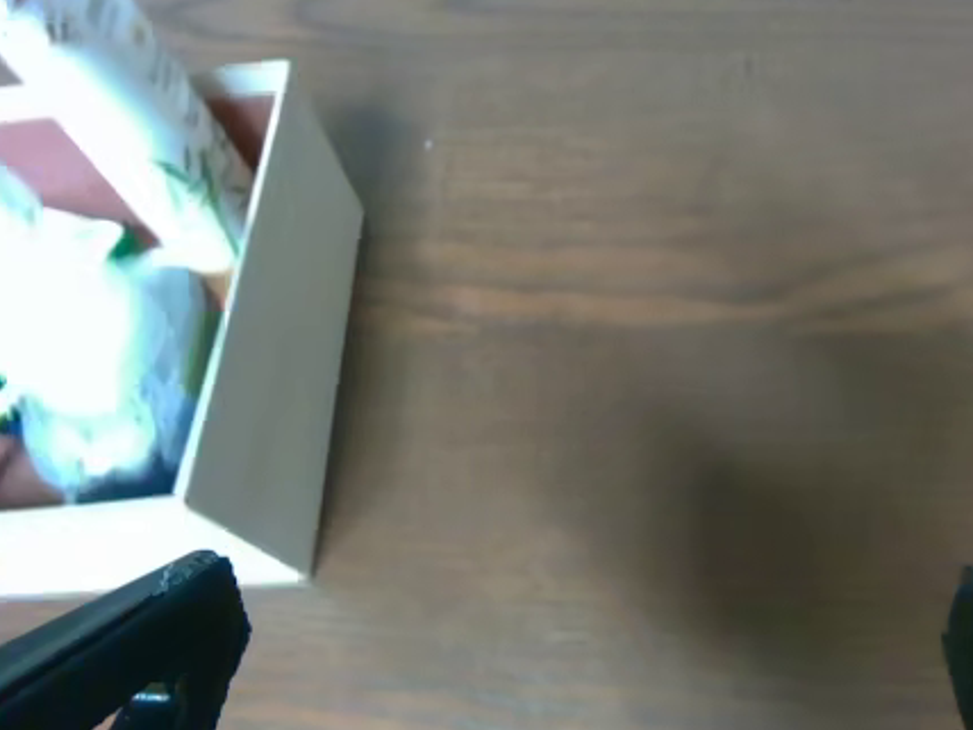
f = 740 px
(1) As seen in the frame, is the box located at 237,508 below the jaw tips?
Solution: no
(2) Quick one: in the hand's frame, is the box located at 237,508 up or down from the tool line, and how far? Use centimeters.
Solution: down by 7.2 cm
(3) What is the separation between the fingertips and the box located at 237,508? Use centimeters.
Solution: 17.9 cm
